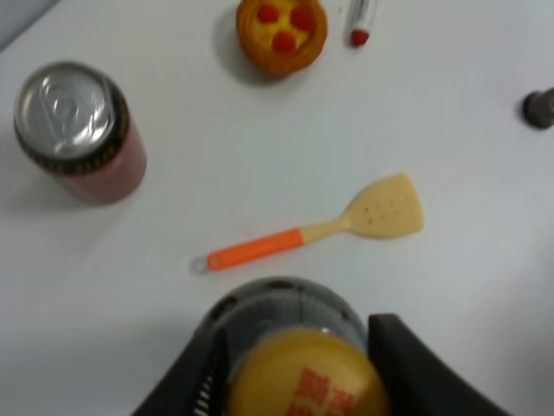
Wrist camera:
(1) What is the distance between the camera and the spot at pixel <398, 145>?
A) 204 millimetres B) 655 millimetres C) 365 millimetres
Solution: C
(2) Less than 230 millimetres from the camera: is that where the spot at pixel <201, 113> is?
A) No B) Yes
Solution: A
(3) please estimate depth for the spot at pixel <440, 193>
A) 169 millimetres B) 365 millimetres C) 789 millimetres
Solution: B
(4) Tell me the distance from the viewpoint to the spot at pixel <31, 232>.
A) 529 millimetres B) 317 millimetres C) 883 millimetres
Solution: B
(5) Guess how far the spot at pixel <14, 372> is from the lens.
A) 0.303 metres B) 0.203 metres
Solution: A
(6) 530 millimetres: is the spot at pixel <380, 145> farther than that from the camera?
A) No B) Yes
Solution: A
